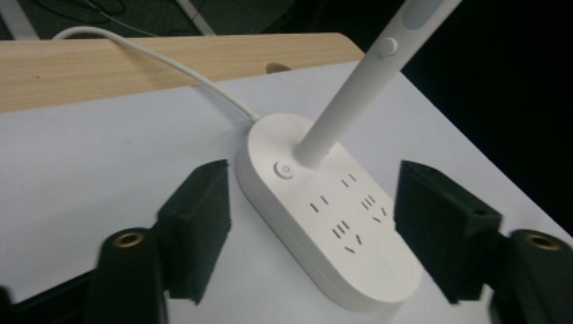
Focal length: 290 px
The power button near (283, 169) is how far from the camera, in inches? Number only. 8.7
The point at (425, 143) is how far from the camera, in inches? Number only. 16.3
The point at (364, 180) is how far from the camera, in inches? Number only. 10.2
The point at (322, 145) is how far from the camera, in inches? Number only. 8.6
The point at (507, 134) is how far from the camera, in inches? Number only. 25.7
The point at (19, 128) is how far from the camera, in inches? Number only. 7.4
